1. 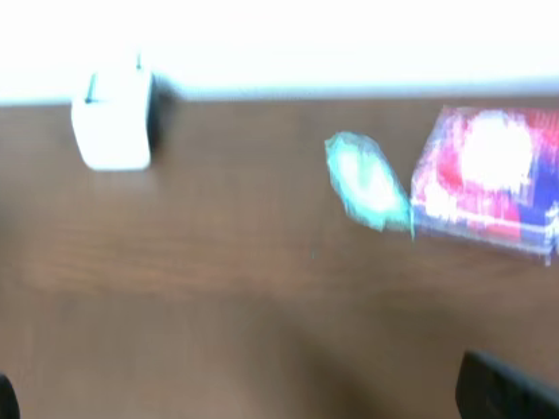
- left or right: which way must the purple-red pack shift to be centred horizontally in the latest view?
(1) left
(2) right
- 1
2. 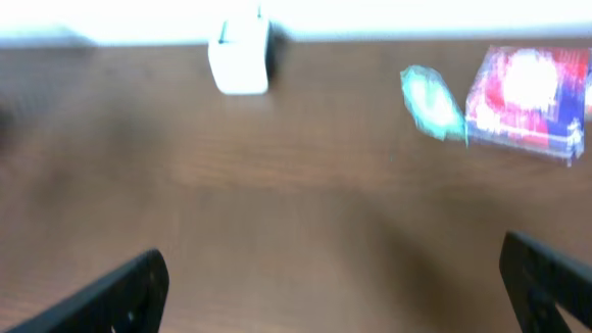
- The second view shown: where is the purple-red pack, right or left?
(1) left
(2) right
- 2
